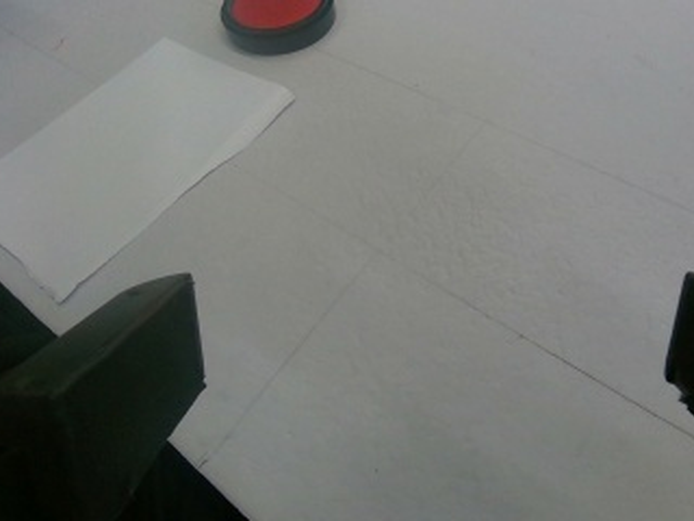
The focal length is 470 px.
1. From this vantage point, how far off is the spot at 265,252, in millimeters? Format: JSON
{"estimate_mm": 213}
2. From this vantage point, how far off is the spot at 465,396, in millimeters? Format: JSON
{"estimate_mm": 169}
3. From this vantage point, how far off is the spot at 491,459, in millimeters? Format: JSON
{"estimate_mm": 157}
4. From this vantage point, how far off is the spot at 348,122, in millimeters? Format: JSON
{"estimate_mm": 246}
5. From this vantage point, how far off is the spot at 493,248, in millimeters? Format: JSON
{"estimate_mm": 197}
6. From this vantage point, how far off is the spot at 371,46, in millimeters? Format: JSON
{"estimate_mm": 274}
